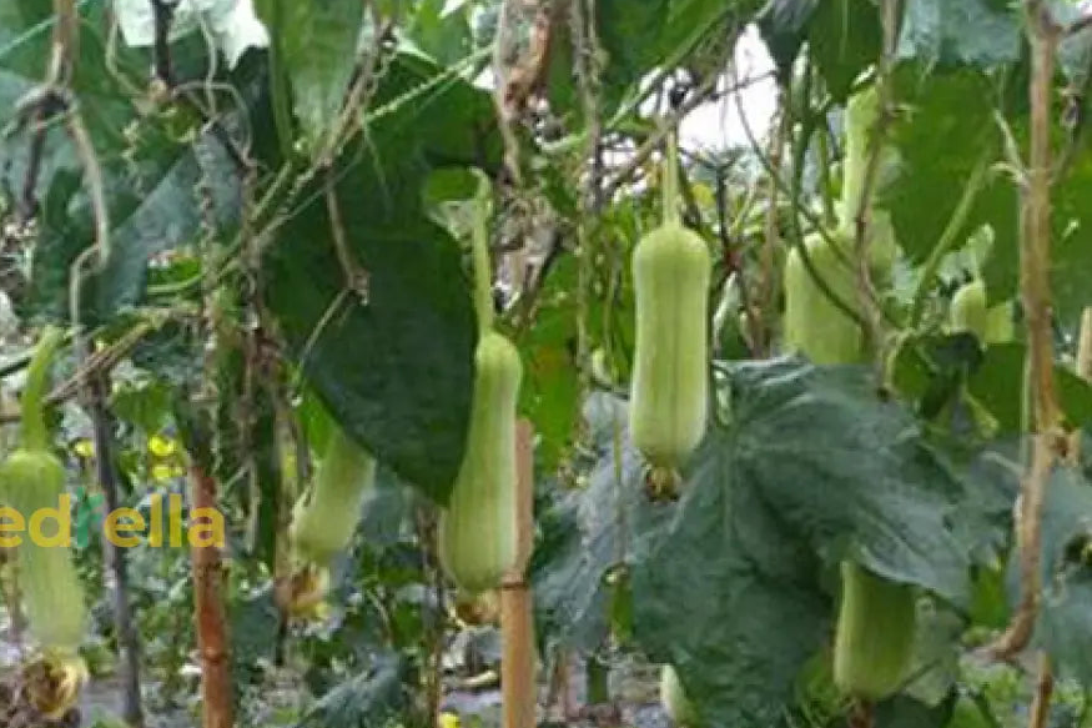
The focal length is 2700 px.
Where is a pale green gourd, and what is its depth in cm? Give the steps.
Position in the image: (487, 451)
Edges: (476, 593), (483, 200)
Span in pixels = sqrt((483 - 476)^2 + (593 - 200)^2) = 393 px
Real span: about 30.1 cm
Depth = focal length * real span / span in pixels = 2700 * 30.1 / 393 = 206.8 cm
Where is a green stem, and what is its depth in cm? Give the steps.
Position in the image: (950, 235)
Edges: (910, 320), (987, 152)
Span in pixels = sqrt((987 - 910)^2 + (320 - 152)^2) = 185 px
Real span: about 16.0 cm
Depth = focal length * real span / span in pixels = 2700 * 16.0 / 185 = 233.5 cm
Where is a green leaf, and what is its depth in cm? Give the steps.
Position in the image: (403, 275)
Edges: (385, 462), (399, 58)
Span in pixels = sqrt((399 - 385)^2 + (462 - 58)^2) = 404 px
Real span: about 30.9 cm
Depth = focal length * real span / span in pixels = 2700 * 30.9 / 404 = 206.5 cm
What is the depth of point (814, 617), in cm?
231.4
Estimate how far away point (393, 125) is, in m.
2.056
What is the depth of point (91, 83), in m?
2.051
